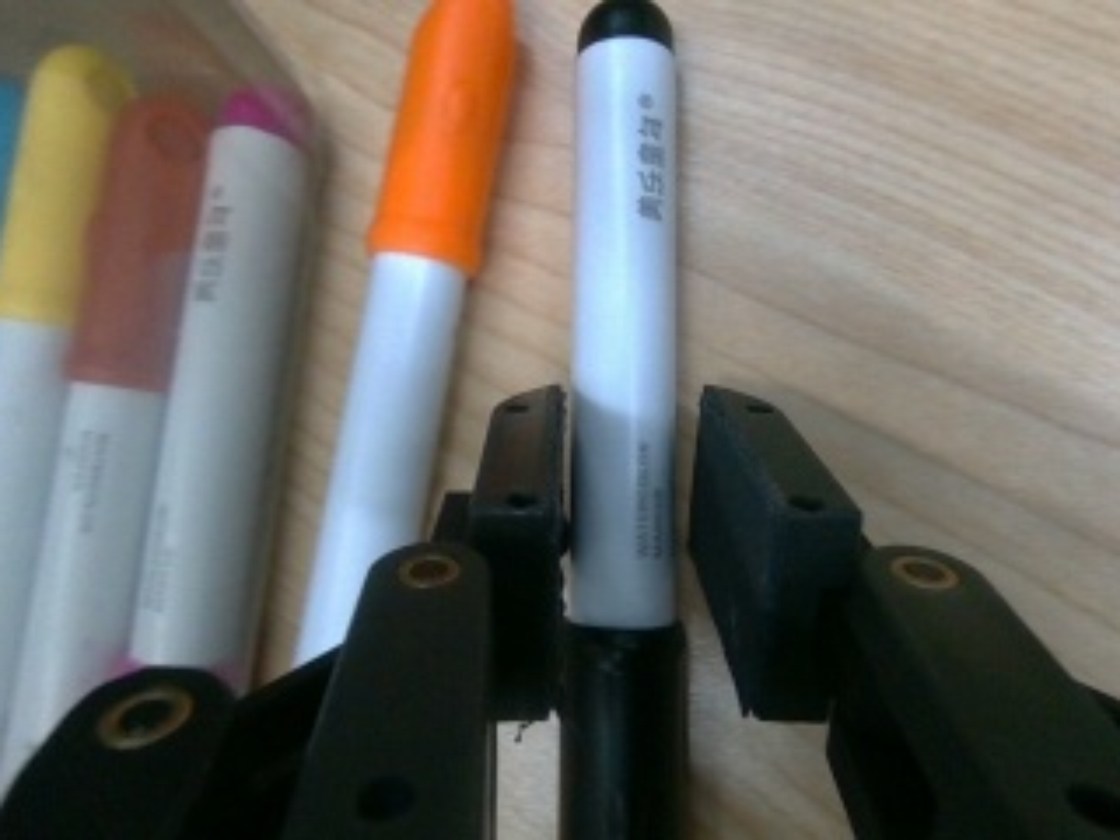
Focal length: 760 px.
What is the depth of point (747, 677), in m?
0.077
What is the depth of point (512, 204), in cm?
12.4
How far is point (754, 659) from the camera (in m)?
0.076
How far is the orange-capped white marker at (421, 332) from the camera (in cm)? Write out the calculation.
Physical size ≈ 1.4 cm
Endpoints: (361, 322), (454, 339)
Size in the image = sqrt((454 - 361)^2 + (339 - 322)^2) = 95 px
Depth = focal length * physical size / size in the image = 760 * 1.4 / 95 = 11.2 cm
